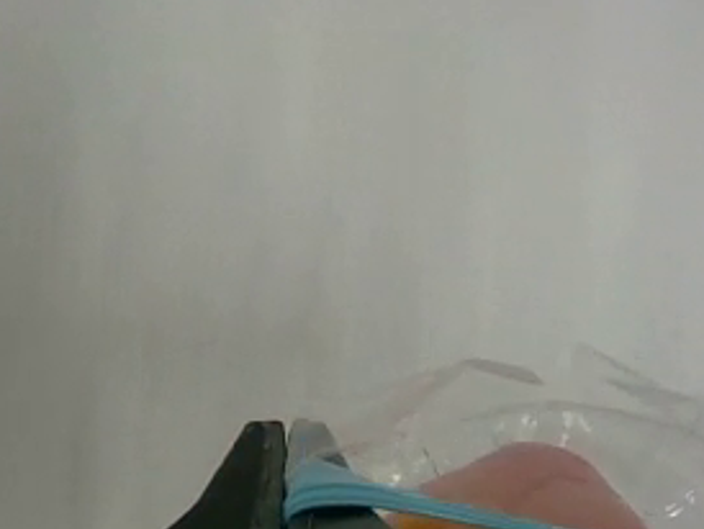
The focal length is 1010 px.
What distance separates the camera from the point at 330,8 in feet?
1.01

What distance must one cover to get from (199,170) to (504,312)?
168 mm

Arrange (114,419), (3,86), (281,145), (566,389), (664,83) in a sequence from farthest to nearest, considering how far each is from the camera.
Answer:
(664,83) → (566,389) → (281,145) → (114,419) → (3,86)

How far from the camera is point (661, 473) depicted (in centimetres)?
51.2

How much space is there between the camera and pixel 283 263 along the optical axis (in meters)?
0.30

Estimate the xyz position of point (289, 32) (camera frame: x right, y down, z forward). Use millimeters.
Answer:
(-19, -67, 295)

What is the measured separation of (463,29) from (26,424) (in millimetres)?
216

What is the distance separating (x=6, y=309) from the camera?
22.4cm

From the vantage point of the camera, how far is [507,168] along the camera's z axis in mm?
394

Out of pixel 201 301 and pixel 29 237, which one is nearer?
pixel 29 237

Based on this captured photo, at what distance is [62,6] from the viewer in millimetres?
235

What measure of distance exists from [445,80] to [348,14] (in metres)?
0.06

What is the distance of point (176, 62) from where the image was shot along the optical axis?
0.26 m

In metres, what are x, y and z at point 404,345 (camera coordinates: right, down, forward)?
(0.017, 0.028, 0.345)

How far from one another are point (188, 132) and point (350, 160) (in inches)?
2.69

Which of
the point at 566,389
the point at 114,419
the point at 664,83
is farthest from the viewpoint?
the point at 664,83

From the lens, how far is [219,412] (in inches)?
10.95

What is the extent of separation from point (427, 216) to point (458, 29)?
6.9 centimetres

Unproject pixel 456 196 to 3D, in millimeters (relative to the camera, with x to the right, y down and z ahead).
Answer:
(37, -24, 367)

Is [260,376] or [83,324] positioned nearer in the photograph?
[83,324]

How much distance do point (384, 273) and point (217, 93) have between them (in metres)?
0.09

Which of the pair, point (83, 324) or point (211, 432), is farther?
point (211, 432)

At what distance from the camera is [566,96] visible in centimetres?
42.8
